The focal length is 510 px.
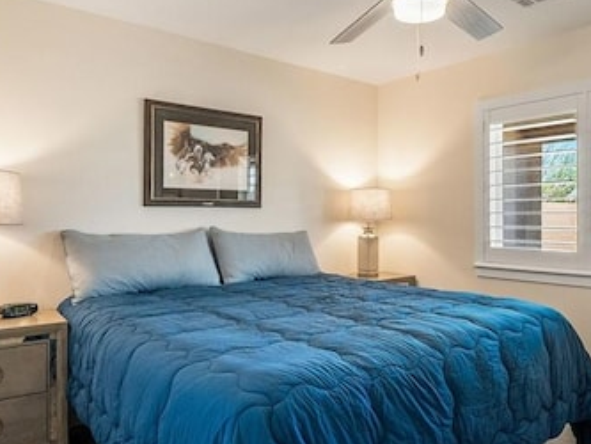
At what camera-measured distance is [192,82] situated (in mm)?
3591

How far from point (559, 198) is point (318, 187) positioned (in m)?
1.85

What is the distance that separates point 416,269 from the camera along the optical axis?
434 cm

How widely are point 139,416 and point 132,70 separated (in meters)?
2.36

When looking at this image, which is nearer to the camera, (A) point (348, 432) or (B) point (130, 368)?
(A) point (348, 432)

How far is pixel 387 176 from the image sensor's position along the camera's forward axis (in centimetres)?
462

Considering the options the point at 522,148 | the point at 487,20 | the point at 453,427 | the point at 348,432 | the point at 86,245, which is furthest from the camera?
the point at 522,148

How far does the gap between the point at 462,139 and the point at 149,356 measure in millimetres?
3040

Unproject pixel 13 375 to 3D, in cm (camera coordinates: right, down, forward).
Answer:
(-129, 70, 243)

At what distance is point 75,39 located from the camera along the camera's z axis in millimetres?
3128

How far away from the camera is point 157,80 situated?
3.44 m

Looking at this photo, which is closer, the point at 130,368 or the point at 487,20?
the point at 130,368

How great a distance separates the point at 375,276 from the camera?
4.23 m

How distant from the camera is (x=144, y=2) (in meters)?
3.03

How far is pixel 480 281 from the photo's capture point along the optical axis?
384 centimetres

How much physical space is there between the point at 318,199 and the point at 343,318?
221 cm

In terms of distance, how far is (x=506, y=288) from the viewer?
3676mm

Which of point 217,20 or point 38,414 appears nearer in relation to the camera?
point 38,414

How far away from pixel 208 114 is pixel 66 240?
1284 millimetres

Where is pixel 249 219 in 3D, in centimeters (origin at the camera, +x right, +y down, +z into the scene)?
(-34, -2, 389)

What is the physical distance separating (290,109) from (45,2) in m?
1.82

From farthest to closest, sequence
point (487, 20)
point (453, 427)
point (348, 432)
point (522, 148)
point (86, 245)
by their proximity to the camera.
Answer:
point (522, 148)
point (86, 245)
point (487, 20)
point (453, 427)
point (348, 432)

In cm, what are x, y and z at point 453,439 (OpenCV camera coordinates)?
(54, 73, 172)
